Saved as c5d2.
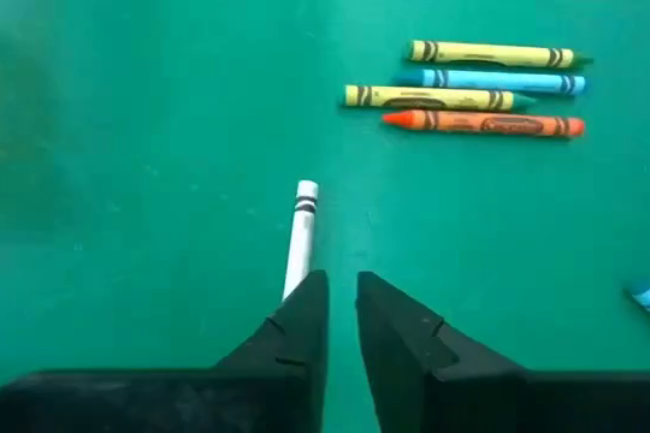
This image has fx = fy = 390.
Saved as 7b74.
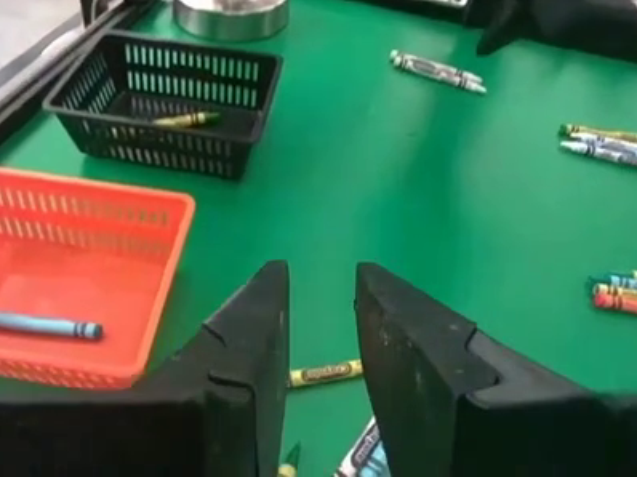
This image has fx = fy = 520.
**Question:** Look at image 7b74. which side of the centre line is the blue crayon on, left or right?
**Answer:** left

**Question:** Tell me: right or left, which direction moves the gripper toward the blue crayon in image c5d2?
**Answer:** right

